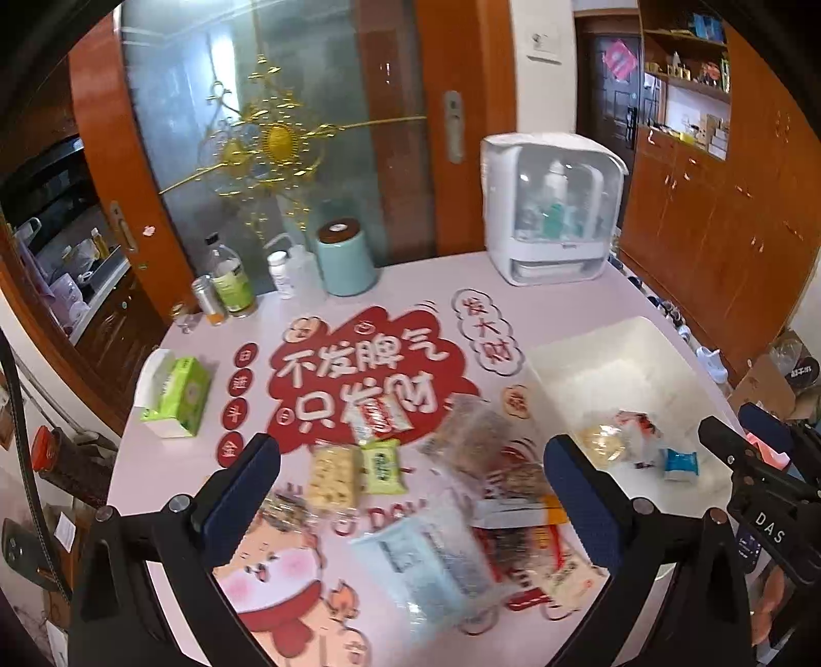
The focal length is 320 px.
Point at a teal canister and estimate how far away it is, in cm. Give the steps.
Pixel: (349, 272)
Opposite edges: (319, 264), (369, 251)
Size in the image = sqrt((369 - 319)^2 + (264 - 251)^2) = 52 px
Real size ≈ 10.0 cm
Distance = focal length * real size / size in the image = 320 * 10.0 / 52 = 61.5 cm
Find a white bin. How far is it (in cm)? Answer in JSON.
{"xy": [625, 364], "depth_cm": 44.1}
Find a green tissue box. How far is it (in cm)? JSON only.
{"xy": [178, 417], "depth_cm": 39.5}
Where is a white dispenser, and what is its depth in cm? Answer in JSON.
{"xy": [551, 188], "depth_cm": 49.1}
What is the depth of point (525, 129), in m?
0.520
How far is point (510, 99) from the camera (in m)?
0.470
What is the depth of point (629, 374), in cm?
42.8
